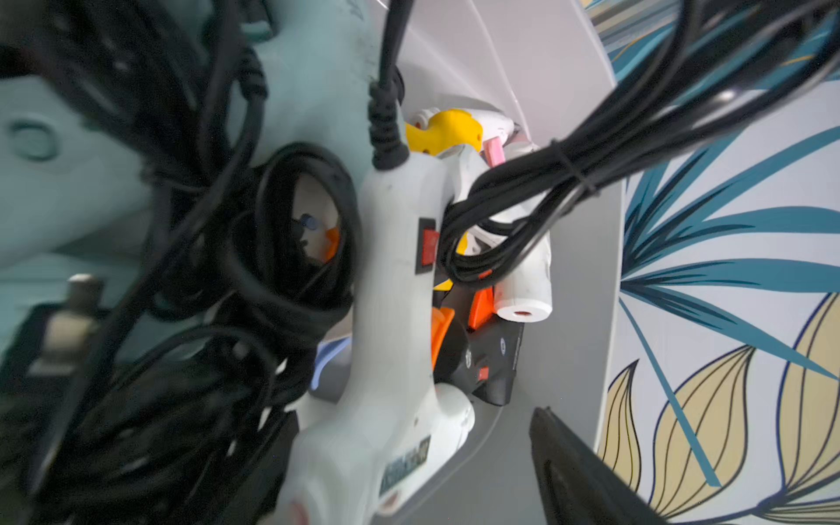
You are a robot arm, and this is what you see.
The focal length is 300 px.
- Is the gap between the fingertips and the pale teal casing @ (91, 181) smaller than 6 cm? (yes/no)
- no
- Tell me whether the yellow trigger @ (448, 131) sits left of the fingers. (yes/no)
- no
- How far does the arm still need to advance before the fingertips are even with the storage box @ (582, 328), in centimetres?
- 14.1 cm
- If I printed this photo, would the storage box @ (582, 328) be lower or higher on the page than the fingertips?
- higher
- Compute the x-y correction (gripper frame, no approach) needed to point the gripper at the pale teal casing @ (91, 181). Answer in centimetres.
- left by 8.3 cm, up by 7.1 cm
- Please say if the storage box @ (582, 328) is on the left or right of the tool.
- right
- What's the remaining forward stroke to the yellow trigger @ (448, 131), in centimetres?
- 13.2 cm
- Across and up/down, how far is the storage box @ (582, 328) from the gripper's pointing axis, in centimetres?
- right by 14.5 cm, down by 7.6 cm
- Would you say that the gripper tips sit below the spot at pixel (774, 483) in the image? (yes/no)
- no
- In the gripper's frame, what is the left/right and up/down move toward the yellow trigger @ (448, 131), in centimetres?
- right by 2.0 cm, up by 7.2 cm
